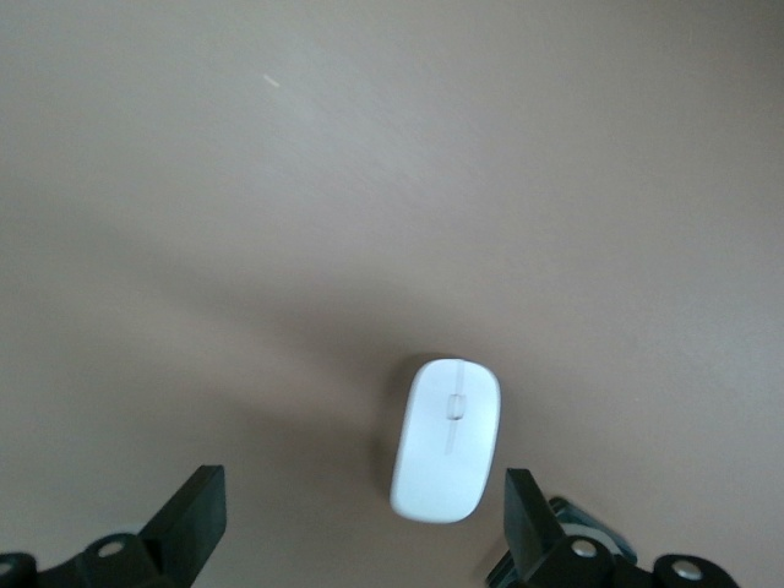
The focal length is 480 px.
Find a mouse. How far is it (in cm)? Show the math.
Position in the image: (453, 409)
Endpoints: (432, 522), (463, 360)
Span in the image = √((463 - 432)² + (522 - 360)²) = 165 px
Real span ≈ 10.6 cm
Distance = focal length · real span / span in the image = 480 · 10.6 / 165 = 30.8 cm
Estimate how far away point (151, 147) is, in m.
0.280
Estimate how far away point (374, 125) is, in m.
0.285
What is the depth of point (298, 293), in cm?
29.8
